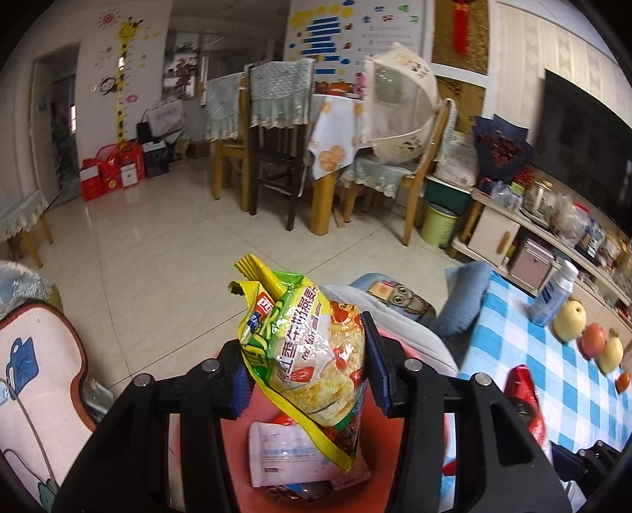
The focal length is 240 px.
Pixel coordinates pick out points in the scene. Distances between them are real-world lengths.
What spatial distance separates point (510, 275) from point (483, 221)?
35.8 cm

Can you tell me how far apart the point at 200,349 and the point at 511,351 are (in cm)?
83.0

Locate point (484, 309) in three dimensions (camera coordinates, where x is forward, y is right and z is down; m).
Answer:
(0.334, 0.296, 0.090)

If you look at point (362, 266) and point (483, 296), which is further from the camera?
point (362, 266)

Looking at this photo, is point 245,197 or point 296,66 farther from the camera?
point 245,197

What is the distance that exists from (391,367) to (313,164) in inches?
45.81

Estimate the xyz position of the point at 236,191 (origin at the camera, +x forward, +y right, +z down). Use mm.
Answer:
(1850, -619, -540)

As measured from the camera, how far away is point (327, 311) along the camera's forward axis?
0.09 meters

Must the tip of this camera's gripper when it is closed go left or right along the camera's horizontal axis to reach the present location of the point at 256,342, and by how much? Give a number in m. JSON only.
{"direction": "left", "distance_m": 0.019}

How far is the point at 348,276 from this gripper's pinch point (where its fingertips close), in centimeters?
100.1

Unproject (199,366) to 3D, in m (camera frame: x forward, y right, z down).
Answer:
(0.075, -0.041, 0.039)

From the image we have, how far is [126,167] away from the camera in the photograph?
1817 millimetres

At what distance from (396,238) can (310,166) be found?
70.6 cm

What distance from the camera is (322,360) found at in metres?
0.08

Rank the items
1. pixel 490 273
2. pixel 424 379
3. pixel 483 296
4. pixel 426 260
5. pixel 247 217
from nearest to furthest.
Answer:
1. pixel 424 379
2. pixel 483 296
3. pixel 490 273
4. pixel 426 260
5. pixel 247 217

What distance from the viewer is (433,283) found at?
1139 mm

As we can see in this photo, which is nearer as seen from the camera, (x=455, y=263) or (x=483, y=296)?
(x=483, y=296)

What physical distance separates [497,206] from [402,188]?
58.5cm

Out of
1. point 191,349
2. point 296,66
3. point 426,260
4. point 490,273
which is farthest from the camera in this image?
point 426,260

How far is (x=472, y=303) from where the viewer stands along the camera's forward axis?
335 millimetres

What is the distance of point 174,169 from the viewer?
2389 mm

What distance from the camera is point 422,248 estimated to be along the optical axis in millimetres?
1406

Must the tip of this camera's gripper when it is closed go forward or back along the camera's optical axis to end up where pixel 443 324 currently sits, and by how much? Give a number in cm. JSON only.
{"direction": "forward", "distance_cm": 22.0}

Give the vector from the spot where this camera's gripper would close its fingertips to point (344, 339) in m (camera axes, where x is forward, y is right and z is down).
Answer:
(-0.042, 0.013, -0.004)

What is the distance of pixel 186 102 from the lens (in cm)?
224.2

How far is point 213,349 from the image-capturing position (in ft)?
2.35

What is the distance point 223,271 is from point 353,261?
2.082 feet
